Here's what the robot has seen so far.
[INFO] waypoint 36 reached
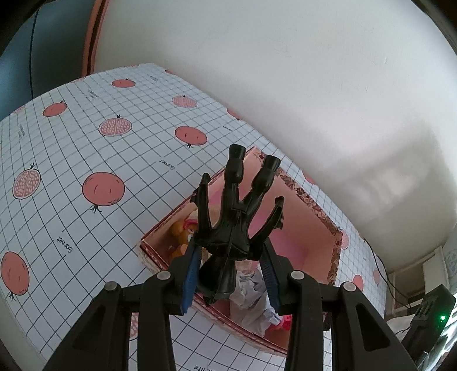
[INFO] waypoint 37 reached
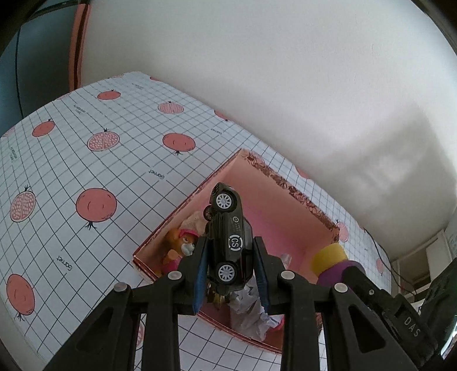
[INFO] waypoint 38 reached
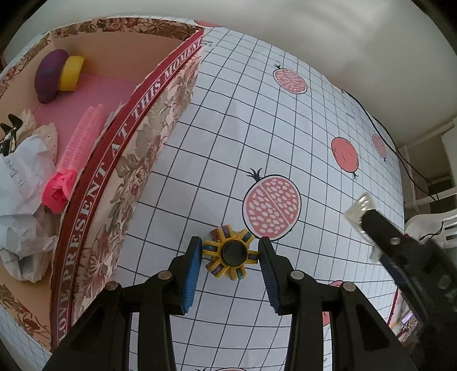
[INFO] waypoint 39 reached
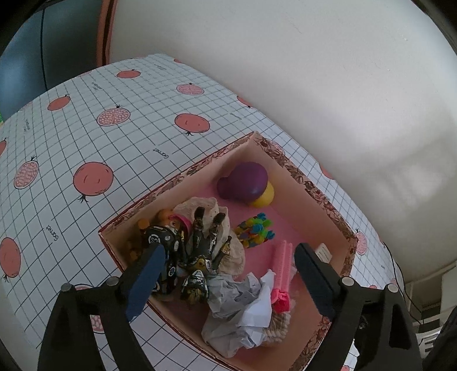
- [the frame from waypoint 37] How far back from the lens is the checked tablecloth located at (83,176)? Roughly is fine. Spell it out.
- Twenty-three centimetres
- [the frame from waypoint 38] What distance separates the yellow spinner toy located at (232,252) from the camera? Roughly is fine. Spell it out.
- Ten centimetres
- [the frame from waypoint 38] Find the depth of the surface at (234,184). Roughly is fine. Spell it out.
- Sixteen centimetres
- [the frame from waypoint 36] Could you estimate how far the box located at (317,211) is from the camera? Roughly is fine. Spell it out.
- Twenty-eight centimetres
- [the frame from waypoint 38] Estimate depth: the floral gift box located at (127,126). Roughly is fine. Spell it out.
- Seven centimetres
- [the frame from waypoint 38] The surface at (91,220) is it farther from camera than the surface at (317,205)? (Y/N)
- N
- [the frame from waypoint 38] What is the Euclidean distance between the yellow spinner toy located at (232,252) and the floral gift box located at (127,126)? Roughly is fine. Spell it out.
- Nine centimetres
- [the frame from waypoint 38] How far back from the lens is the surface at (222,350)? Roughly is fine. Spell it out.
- Eleven centimetres
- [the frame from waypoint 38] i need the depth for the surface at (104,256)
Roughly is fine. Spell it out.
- Nine centimetres
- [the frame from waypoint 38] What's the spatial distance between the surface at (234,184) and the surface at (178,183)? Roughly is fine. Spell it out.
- Five centimetres
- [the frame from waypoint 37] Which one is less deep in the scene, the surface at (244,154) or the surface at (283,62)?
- The surface at (244,154)
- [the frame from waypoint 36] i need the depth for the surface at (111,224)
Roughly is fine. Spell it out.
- Twenty centimetres
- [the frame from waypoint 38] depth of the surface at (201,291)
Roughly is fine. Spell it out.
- Thirteen centimetres
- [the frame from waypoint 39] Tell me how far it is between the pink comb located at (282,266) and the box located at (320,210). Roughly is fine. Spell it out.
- Ten centimetres
